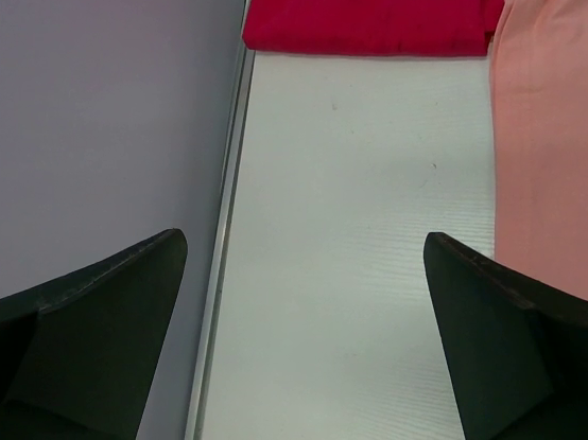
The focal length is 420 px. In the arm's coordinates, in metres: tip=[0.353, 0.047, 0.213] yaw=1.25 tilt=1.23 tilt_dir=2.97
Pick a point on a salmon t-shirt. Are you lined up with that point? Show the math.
Salmon t-shirt: at (576, 60)
Spot straight below the gripper: (415, 286)
Error right in the picture ≈ 0.135 m
Error up in the picture ≈ 0.161 m
Picture right, in the arm's axes = (cos(yaw), sin(yaw)) = (cos(1.25), sin(1.25)) = (0.315, 0.949)
Picture up, in the arm's axes = (-sin(yaw), cos(yaw)) = (-0.949, 0.315)
Move = error right · picture right + error up · picture up = 0.135 · (0.315, 0.949) + 0.161 · (-0.949, 0.315) = (-0.110, 0.179) m
Target = tip + move = (0.353, 0.047) + (-0.110, 0.179) = (0.243, 0.226) m
Length of the move = √((-0.110)² + 0.179²) = 0.210 m
Lined up (within 0.02 m)? 0.210 ≥ 0.02, so no
